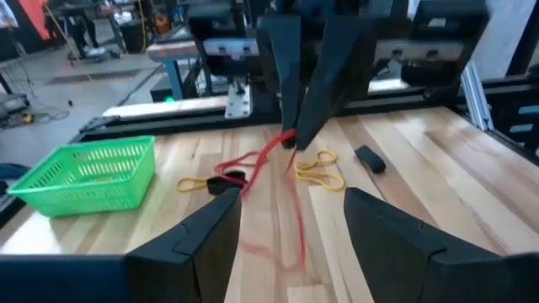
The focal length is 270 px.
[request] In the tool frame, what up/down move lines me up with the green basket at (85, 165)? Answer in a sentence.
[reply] Go 109 mm down.
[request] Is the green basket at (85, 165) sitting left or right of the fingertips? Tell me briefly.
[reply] Left for the green basket.
